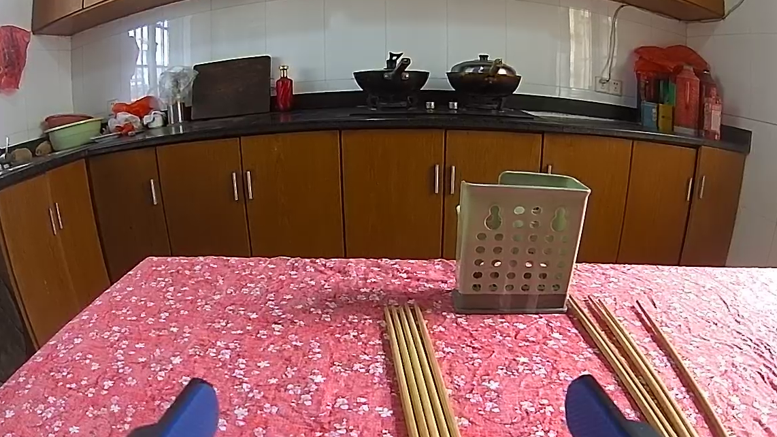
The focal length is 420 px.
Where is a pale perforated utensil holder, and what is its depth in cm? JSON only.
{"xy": [518, 229], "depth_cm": 41.1}
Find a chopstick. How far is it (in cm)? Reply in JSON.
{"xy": [647, 320], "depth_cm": 42.9}
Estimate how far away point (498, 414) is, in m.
0.308
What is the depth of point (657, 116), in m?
1.769
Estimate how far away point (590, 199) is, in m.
1.581
